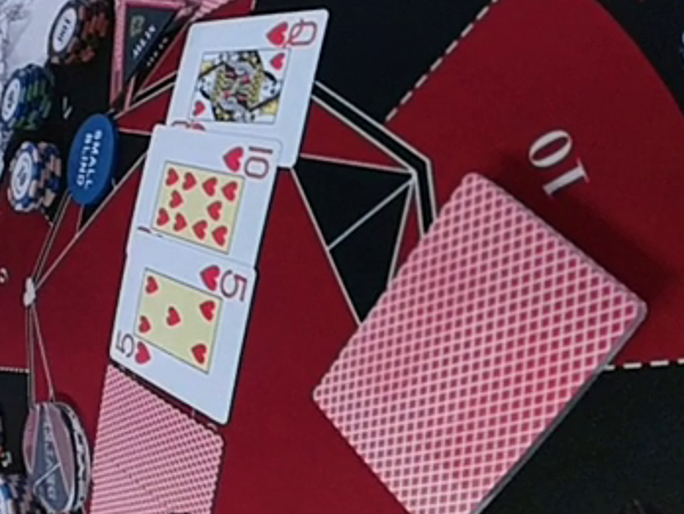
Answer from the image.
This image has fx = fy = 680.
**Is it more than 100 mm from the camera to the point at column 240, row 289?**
Yep.

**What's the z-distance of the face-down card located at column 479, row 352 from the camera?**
181 mm.

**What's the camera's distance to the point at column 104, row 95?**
345 mm.

